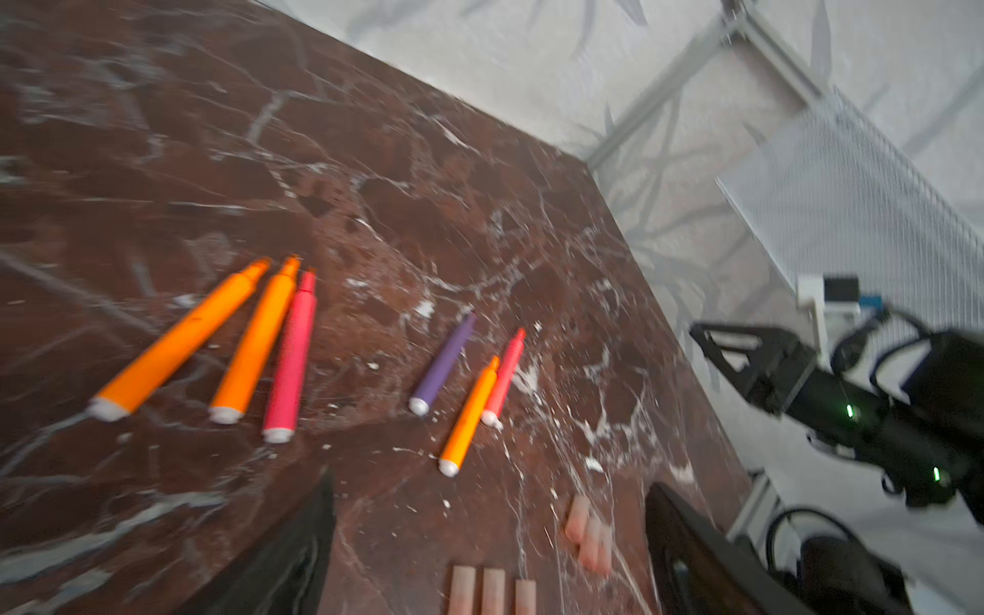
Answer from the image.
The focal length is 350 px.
Which way would a fan aimed from the matte purple pen at (x=432, y=383) at the orange pen at (x=230, y=402) push the air, right or left as seen by the camera?
left

Should a gripper that must stay clear of the matte purple pen at (x=432, y=383) avoid moving right from the orange pen at (x=230, y=402), as seen by the camera?
yes

